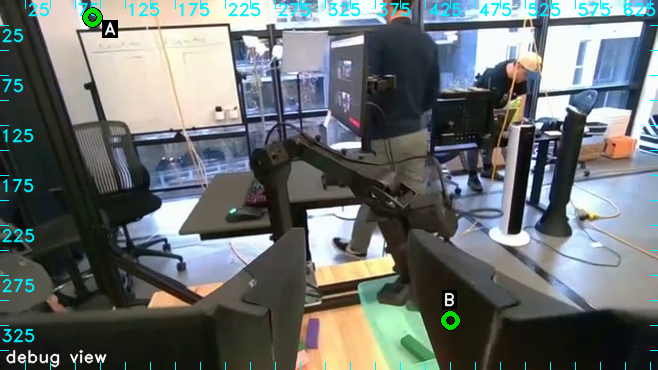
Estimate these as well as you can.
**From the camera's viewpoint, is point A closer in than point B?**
No.

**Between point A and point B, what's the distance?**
12.0 feet.

